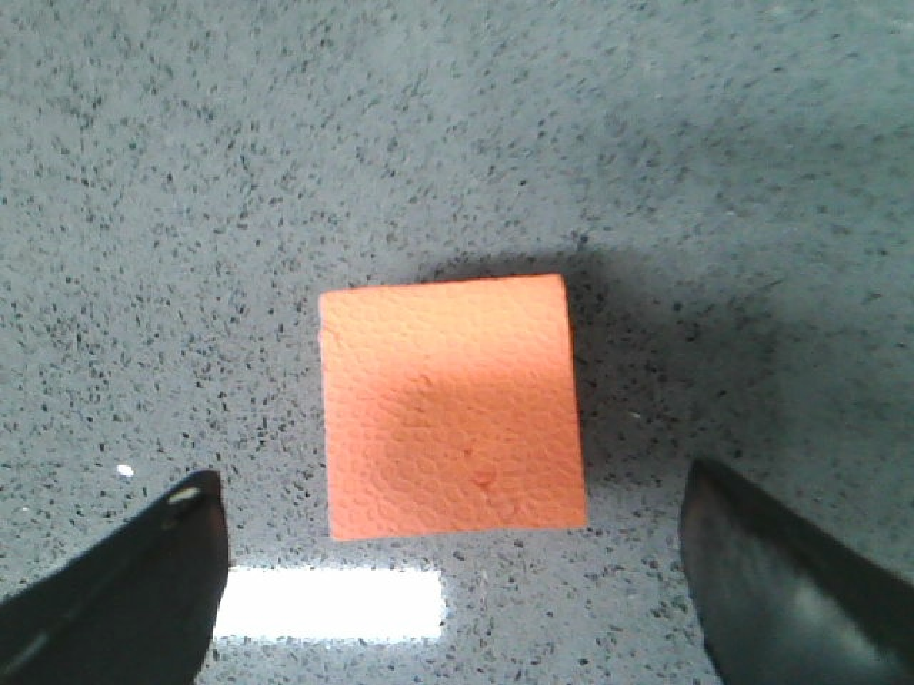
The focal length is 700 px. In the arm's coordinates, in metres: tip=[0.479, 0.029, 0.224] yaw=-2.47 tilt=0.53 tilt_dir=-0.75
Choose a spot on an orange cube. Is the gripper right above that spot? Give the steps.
Orange cube: pixel (453, 407)
Where the gripper would land: (486, 497)
Offset right in the picture ≈ -0.007 m
Offset up in the picture ≈ 0.021 m
Picture right, in the arm's axes = (cos(yaw), sin(yaw)) = (cos(-2.47), sin(-2.47)) = (-0.783, -0.622)
Picture up, in the arm's axes = (-sin(yaw), cos(yaw)) = (0.622, -0.783)
Move = offset right · picture right + offset up · picture up = -0.007 · (-0.783, -0.622) + 0.021 · (0.622, -0.783) = (0.019, -0.012) m
Target = tip + move = (0.479, 0.029) + (0.019, -0.012) = (0.498, 0.017) m
Distance to move = √(0.019² + (-0.012)²) = 0.022 m
Lined up (within 0.02 m)? 0.022 ≥ 0.02, so no
